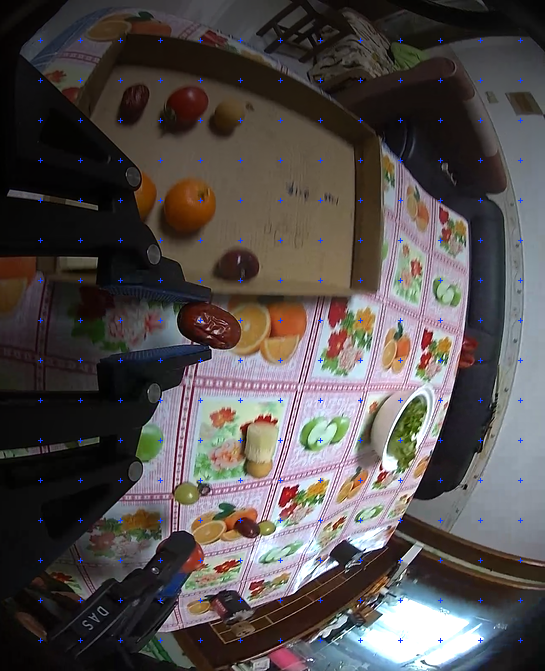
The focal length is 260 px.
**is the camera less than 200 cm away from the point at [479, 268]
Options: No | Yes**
Yes

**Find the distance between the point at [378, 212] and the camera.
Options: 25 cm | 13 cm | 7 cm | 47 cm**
25 cm

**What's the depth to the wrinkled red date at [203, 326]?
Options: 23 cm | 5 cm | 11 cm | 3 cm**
11 cm

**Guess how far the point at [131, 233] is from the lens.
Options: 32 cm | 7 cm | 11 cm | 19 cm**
7 cm

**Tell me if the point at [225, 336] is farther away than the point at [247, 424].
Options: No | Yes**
No

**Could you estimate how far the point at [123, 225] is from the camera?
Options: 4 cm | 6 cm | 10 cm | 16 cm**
6 cm

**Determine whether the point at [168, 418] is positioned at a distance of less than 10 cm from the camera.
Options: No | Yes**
No

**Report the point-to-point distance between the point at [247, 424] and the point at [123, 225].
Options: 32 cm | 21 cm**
21 cm

